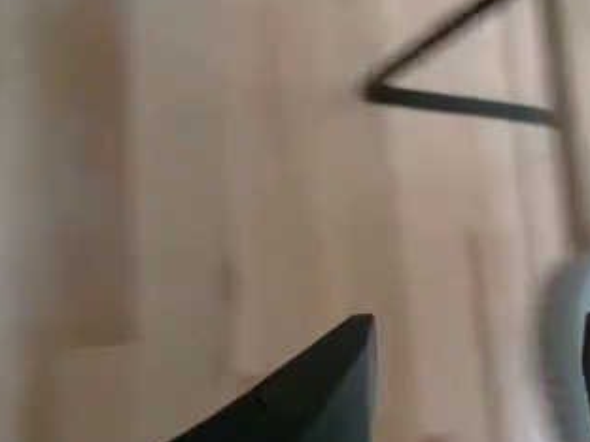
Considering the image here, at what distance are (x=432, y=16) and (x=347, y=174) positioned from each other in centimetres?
12.2

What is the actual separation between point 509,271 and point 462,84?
0.390 feet

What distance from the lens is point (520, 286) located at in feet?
1.163

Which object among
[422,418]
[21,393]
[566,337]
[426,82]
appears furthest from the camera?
[426,82]

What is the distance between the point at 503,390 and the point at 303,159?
0.173 metres

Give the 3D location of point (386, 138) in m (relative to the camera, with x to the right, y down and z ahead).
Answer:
(0.052, -0.046, 0.341)

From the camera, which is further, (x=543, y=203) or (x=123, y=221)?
(x=543, y=203)

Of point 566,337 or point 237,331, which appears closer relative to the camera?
point 566,337

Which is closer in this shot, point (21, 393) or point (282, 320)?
point (21, 393)

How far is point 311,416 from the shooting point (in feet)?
0.225

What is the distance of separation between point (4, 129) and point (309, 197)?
0.431 ft

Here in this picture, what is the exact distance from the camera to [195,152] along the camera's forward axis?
0.303 m

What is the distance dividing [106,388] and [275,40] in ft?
0.605

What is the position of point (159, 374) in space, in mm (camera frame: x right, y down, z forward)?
(-56, 66, 279)

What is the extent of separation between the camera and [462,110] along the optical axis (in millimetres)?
363

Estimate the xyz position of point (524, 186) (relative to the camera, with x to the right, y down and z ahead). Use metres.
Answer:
(0.145, -0.023, 0.370)

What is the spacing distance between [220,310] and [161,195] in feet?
0.191

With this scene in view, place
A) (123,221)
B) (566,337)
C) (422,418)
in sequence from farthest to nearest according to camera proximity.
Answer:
1. (422,418)
2. (123,221)
3. (566,337)

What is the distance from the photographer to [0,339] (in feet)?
0.864

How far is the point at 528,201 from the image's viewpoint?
36.9 cm

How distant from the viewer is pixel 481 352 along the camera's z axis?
336 mm

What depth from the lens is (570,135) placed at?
7.78 inches

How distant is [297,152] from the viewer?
32.1 centimetres
